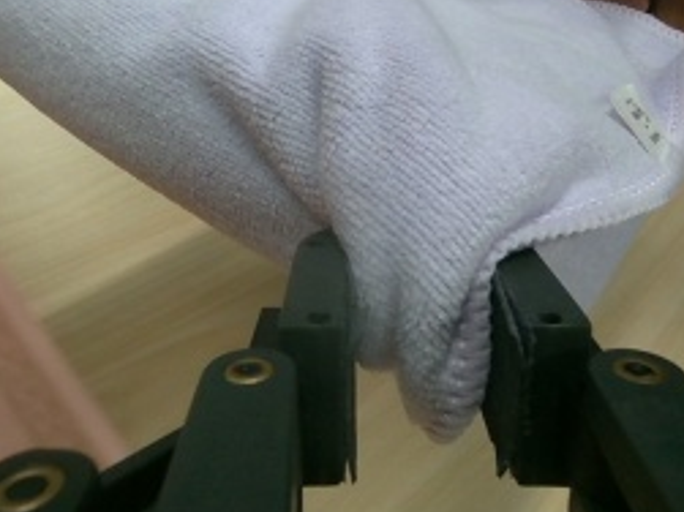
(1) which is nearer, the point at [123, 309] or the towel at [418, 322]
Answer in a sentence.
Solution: In this photo, of the point at [123, 309] and the towel at [418, 322], the one closer to the camera is the towel at [418, 322].
